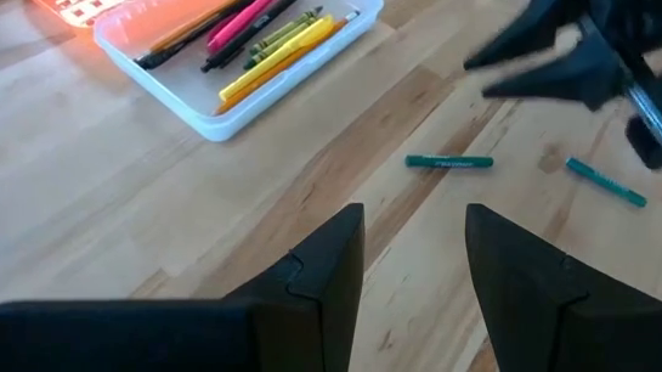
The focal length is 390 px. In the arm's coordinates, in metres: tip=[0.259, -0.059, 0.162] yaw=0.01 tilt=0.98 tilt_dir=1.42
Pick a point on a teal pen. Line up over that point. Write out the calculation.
Teal pen: at (577, 165)
Going straight down, the gripper lands at: (338, 337)
Offset right in the picture: about 0.200 m
Offset up in the picture: about 0.145 m
Picture right, in the arm's axes = (cos(yaw), sin(yaw)) = (cos(0.01), sin(0.01)) = (1.000, 0.010)
Picture up, in the arm's axes = (-sin(yaw), cos(yaw)) = (-0.010, 1.000)
Move = offset right * picture right + offset up * picture up = 0.200 * (1.000, 0.010) + 0.145 * (-0.010, 1.000) = (0.199, 0.147) m
New position = tip + move = (0.259, -0.059) + (0.199, 0.147) = (0.458, 0.088) m
Distance to move = sqrt(0.199^2 + 0.147^2) = 0.247 m
Lined up to begin with (within 0.02 m)? 0.247 >= 0.02, so no
